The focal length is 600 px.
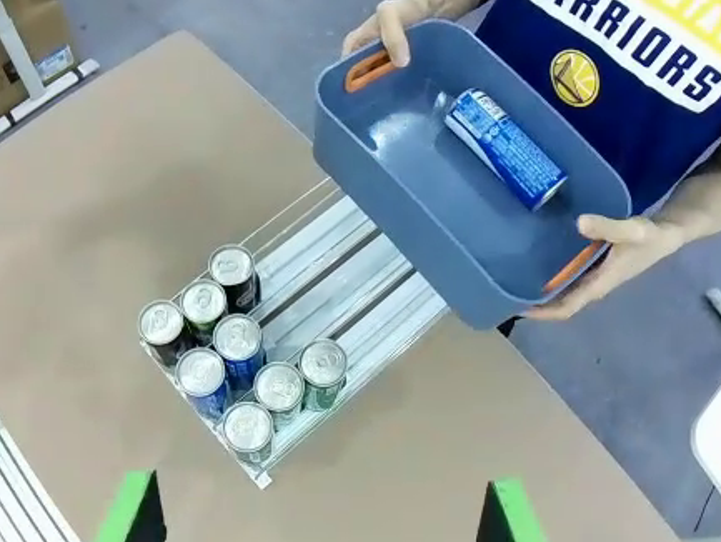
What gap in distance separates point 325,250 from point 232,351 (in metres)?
0.253

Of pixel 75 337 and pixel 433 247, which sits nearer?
pixel 433 247

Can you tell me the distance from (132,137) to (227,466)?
1.704 ft

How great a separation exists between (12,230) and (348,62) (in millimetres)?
560

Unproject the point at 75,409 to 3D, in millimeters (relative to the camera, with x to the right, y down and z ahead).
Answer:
(-364, 173, 694)

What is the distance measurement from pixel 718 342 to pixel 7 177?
6.913 feet

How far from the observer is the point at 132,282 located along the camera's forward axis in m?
0.774

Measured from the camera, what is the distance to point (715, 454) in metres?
0.768

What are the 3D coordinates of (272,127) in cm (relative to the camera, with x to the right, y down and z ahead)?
(-13.3, -22.2, 90.1)

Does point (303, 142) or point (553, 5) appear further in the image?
point (303, 142)

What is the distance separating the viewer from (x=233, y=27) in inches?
84.33

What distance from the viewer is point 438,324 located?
0.794 meters

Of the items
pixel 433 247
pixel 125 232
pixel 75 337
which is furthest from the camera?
pixel 125 232

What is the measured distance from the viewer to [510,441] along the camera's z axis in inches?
29.07

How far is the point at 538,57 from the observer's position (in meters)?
0.632

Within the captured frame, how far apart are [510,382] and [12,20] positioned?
187.2cm

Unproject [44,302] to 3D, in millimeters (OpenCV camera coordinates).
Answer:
(-435, 37, 748)

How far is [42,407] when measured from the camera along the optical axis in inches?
27.11

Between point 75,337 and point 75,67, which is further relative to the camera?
point 75,67

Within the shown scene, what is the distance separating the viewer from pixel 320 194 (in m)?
0.859

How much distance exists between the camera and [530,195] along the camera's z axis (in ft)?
1.959

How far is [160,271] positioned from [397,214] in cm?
38.2

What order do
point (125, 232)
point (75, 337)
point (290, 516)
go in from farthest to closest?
point (125, 232)
point (75, 337)
point (290, 516)
